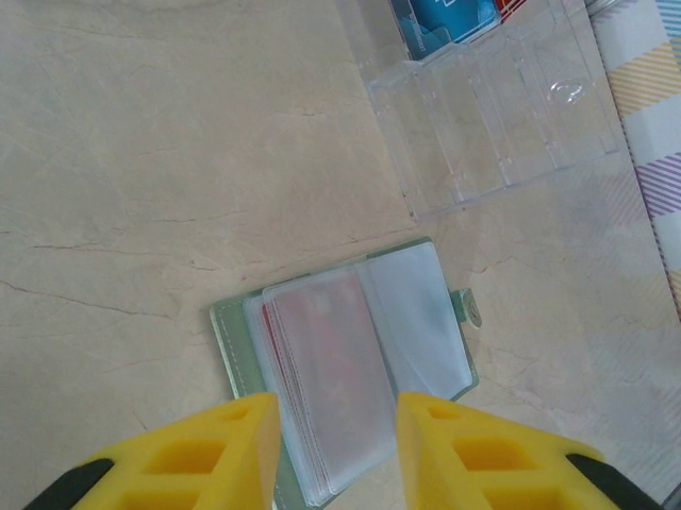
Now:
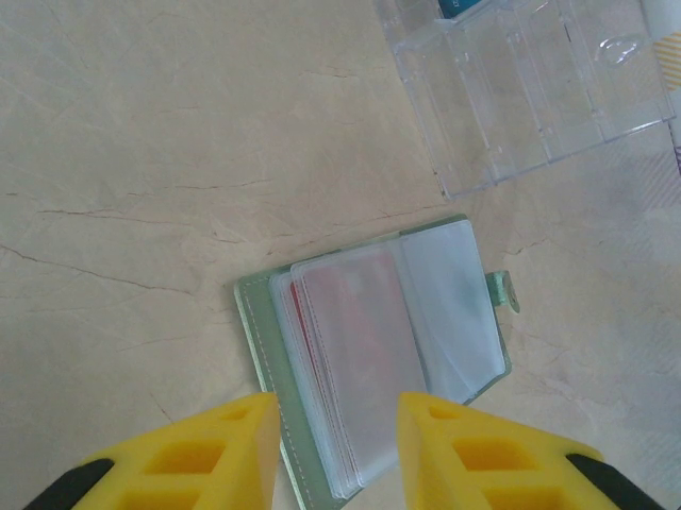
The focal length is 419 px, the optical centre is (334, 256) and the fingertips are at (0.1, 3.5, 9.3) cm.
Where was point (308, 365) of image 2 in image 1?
[280, 381]
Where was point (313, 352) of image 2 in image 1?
[284, 368]
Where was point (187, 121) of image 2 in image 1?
[166, 161]
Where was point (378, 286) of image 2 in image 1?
[346, 306]
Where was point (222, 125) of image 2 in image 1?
[198, 164]
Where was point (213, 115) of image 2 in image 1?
[189, 154]
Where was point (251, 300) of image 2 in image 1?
[226, 322]
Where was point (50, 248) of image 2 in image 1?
[40, 279]
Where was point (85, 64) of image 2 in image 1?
[72, 114]
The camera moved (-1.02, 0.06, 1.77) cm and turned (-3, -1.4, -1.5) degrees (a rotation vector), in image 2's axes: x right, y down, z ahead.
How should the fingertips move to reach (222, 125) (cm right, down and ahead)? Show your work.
Match in image 1: (198, 164)
Lens distortion: small
Without the rotation = (198, 164) rotated by (3, 1.4, 1.5) degrees = (210, 138)
Shift in y = 138 - 125 = 13 px
Pixels from centre = 138 - 256 = -118 px
Depth = (focal length · move down - pixels from centre · move ahead) / shift = (419 · 0.06 - (-118) · 1.77) / 13 = (25.14 - (-208.86)) / 13 = 234 / 13 = 18.0 cm
Right of the camera = (x - centre x) · depth / focal length = (222 - 334) · 18.0 / 419 = -4.8 cm
Down from the camera = (y - centre y) · depth / focal length = (125 - 256) · 18.0 / 419 = -5.6 cm
Offset = (right, down, depth) - fingertips = (-4.8, -5.6, 18.0) - (0.1, 3.5, 9.3) = (-4.9, -9.1, 8.7) cm
Between the fingers? no
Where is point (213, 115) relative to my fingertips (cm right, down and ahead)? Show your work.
Match in image 1: (189, 154)
Lens distortion: small, but there's too little parallax to triangulate reliably
Depth by eye ≈ 17.9 cm
Right of the camera = (x - centre x) · depth / focal length = (213 - 334) · 17.9 / 419 = -5.2 cm
Down from the camera = (y - centre y) · depth / focal length = (115 - 256) · 17.9 / 419 = -6.0 cm
Offset = (right, down, depth) - fingertips = (-5.2, -6.0, 17.9) - (0.1, 3.5, 9.3) = (-5.3, -9.5, 8.6) cm
Between the fingers? no
